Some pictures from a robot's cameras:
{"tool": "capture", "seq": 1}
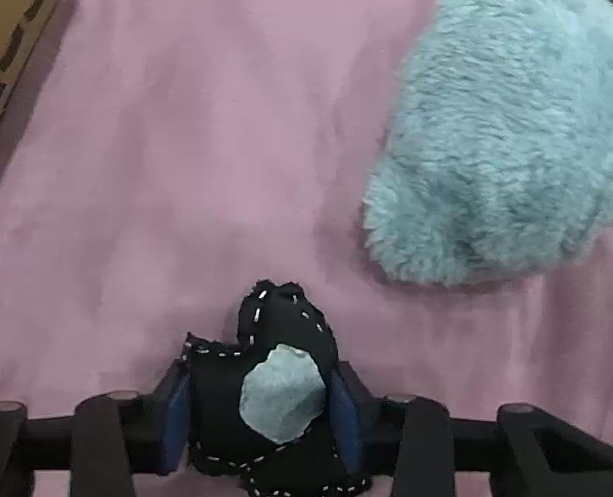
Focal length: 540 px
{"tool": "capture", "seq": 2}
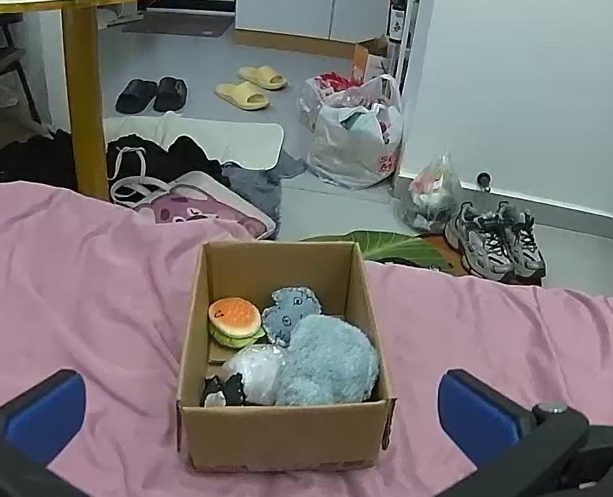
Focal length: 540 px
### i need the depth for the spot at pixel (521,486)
2.8 inches

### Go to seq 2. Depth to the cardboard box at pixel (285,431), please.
14.8 inches

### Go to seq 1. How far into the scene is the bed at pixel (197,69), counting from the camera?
7.3 inches

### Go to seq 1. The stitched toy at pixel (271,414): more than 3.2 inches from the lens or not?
Yes

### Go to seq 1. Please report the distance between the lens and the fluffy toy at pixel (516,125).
4.6 inches

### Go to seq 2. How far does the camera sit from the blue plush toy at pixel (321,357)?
15.6 inches

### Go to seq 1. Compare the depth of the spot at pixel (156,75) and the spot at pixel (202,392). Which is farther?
The spot at pixel (156,75)

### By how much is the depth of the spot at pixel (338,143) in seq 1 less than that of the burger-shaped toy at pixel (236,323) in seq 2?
13.1 inches

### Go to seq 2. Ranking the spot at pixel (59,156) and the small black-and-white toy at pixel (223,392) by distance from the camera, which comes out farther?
The spot at pixel (59,156)

